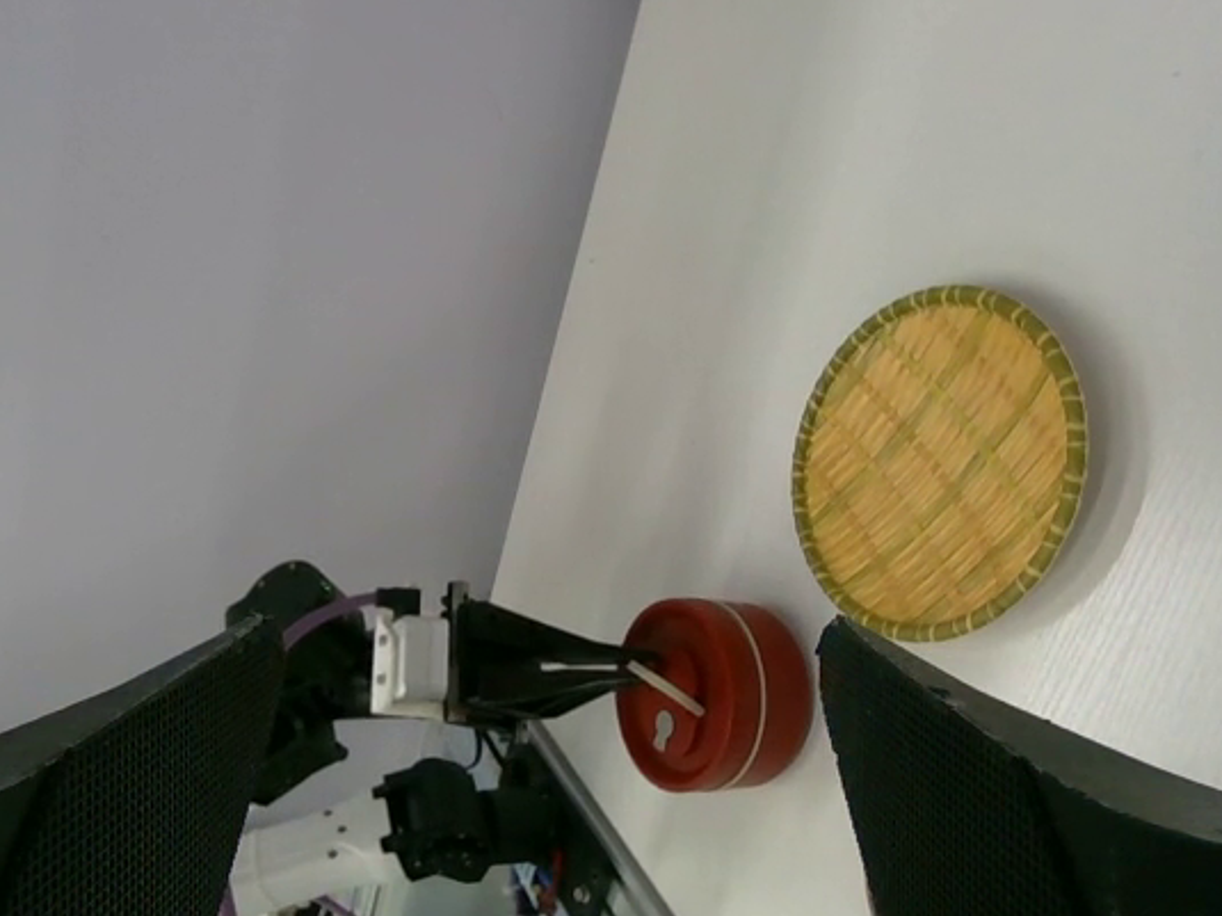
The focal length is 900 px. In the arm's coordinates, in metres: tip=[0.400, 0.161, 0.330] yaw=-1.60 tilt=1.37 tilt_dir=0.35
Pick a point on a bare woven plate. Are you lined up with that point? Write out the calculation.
Bare woven plate: pixel (944, 444)
Where the gripper would land if it went straight down: right of the picture
Gap right in the picture ≈ -0.144 m
Gap up in the picture ≈ 0.131 m
Picture right, in the arm's axes = (cos(yaw), sin(yaw)) = (cos(-1.60), sin(-1.60)) = (-0.029, -1.000)
Picture up, in the arm's axes = (-sin(yaw), cos(yaw)) = (1.000, -0.029)
Move = gap right * picture right + gap up * picture up = -0.144 * (-0.029, -1.000) + 0.131 * (1.000, -0.029) = (0.135, 0.140) m
Goal = tip + move = (0.400, 0.161) + (0.135, 0.140) = (0.535, 0.301) m
Distance to move = sqrt(0.135^2 + 0.140^2) = 0.194 m
Lined up (within 0.02 m)? 0.194 >= 0.02, so no
